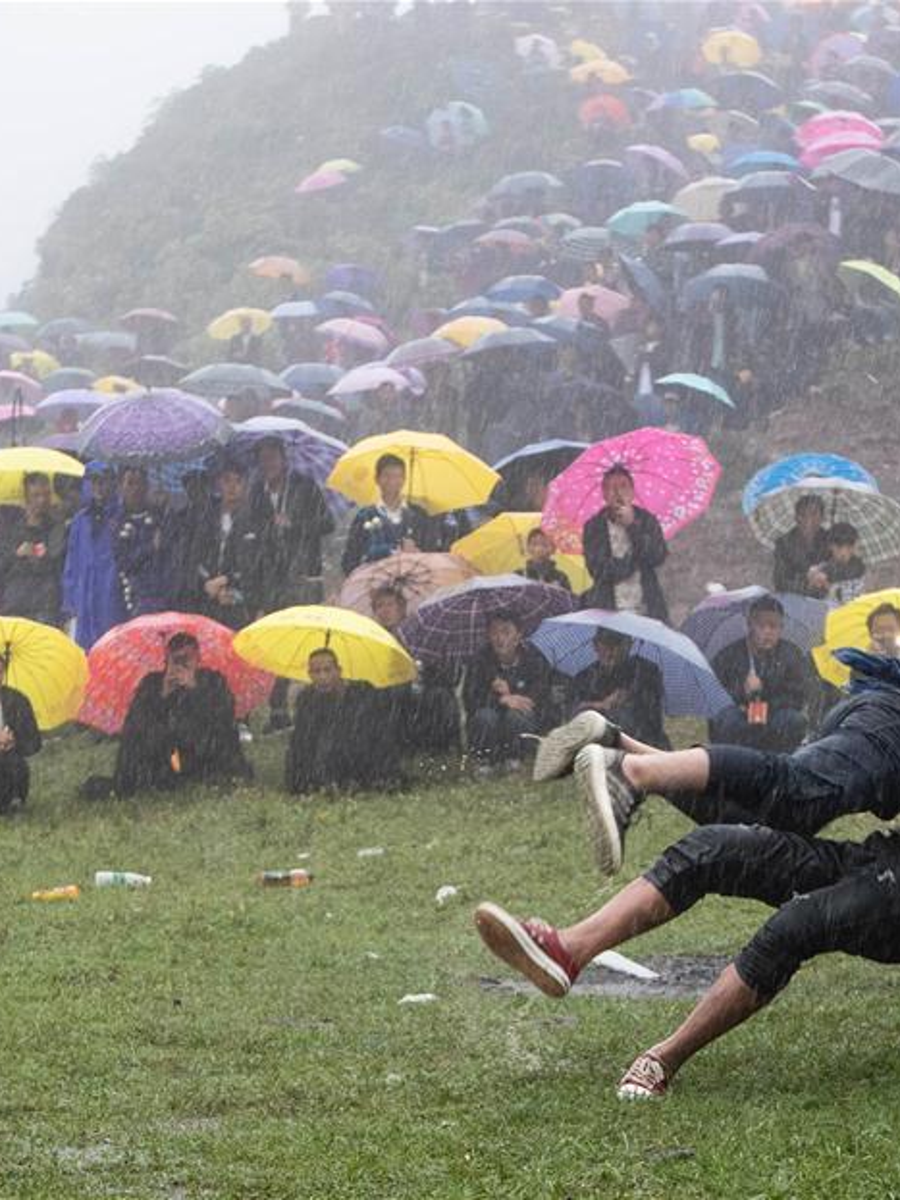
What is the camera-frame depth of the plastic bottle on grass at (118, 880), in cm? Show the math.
Opposite edges: (92, 878), (152, 880)
True size across the line of sight ≈ 33.9 cm
Apparent size = √((152 − 92)² + (880 − 878)²) = 60 px
Focal length ≈ 2100 px
Depth = focal length × true size / apparent size = 2100 × 33.9 / 60 = 1186.5 cm
